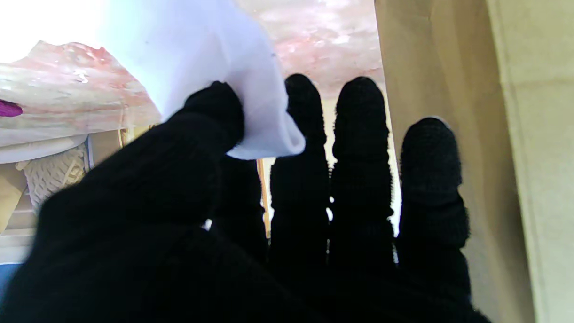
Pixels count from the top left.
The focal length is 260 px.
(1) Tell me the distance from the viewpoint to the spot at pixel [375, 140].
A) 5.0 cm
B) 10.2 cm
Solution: B) 10.2 cm
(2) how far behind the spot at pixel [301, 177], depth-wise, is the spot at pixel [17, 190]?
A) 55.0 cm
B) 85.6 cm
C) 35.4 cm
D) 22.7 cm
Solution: A) 55.0 cm
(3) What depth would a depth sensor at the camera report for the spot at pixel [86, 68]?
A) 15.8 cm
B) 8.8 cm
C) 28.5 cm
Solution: C) 28.5 cm
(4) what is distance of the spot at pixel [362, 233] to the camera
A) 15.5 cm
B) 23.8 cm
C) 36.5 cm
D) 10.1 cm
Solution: D) 10.1 cm
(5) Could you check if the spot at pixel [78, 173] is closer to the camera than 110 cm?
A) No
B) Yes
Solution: B) Yes
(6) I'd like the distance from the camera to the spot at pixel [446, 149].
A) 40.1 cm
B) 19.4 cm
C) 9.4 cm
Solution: C) 9.4 cm
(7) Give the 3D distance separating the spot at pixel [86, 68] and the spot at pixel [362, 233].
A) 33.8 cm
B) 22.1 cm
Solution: A) 33.8 cm
